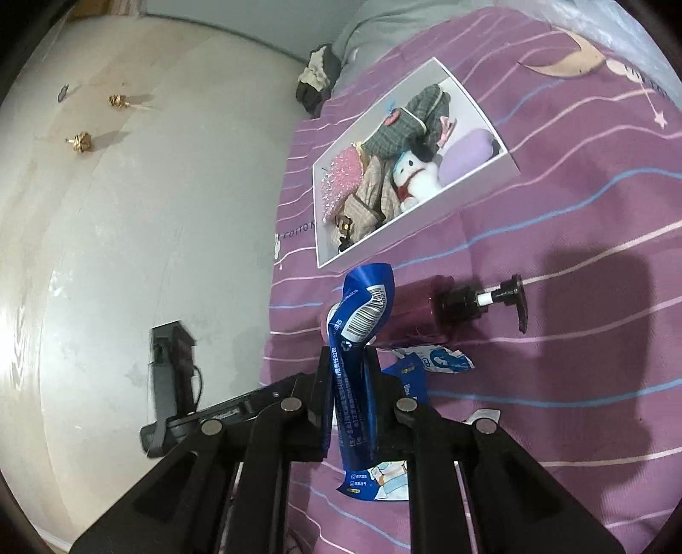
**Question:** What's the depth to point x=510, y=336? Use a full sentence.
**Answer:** Along the camera's viewing axis, point x=510, y=336 is 15.7 centimeters out.

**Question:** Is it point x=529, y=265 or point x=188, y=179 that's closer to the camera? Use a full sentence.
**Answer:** In the depth comparison of point x=529, y=265 and point x=188, y=179, the closer one is point x=529, y=265.

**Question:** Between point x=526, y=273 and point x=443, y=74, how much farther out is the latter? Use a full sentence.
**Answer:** The depth offset of point x=443, y=74 relative to point x=526, y=273 is 8.3 centimeters.

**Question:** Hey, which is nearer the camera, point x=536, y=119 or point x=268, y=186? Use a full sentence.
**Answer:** Between point x=536, y=119 and point x=268, y=186, the one more in the foreground is point x=536, y=119.

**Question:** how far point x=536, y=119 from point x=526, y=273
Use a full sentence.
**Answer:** A straight line from point x=536, y=119 to point x=526, y=273 would be 14.8 centimeters long.

